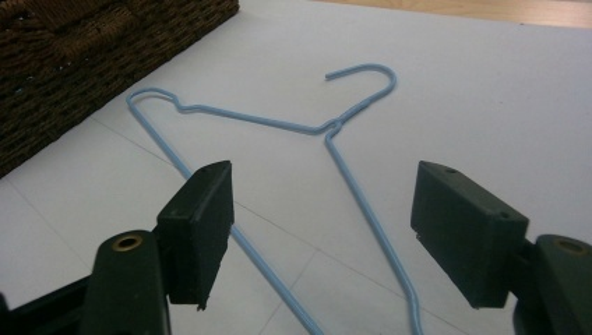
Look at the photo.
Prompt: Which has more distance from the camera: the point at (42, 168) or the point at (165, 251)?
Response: point at (42, 168)

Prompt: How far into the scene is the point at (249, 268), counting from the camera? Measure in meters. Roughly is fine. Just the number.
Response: 0.19

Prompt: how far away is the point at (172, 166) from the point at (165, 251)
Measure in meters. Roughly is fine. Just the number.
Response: 0.20

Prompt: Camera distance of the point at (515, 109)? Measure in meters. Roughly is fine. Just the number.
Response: 0.23

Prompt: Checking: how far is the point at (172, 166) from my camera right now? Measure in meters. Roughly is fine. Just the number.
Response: 0.25

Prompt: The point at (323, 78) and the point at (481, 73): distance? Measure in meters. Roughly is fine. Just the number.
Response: 0.14

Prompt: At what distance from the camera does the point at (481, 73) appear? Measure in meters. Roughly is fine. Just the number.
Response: 0.26

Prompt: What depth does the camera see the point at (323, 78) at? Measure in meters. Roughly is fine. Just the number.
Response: 0.29

